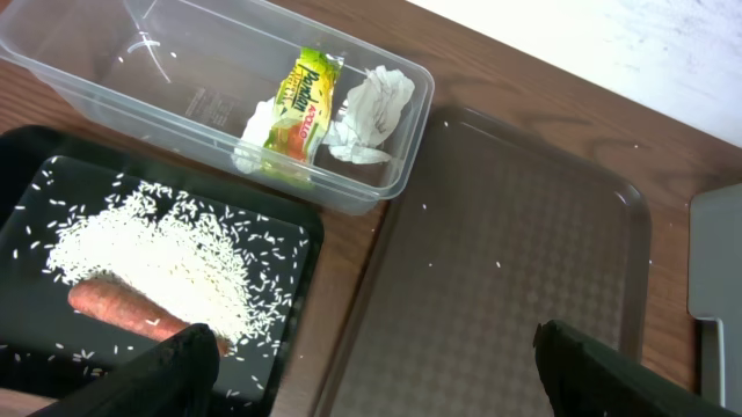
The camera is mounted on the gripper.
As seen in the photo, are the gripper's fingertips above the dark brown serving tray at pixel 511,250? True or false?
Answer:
false
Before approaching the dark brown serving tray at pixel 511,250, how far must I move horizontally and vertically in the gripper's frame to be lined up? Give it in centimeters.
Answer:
right by 14.9 cm / down by 14.7 cm
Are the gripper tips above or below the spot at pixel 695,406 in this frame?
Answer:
above
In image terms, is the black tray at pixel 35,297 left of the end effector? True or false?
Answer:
true
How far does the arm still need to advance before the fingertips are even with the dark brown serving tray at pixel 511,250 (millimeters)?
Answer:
275 mm
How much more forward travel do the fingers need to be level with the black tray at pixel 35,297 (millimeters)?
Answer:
171 mm
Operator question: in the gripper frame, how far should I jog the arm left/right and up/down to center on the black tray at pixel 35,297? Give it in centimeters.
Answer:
left by 27.7 cm / down by 12.7 cm
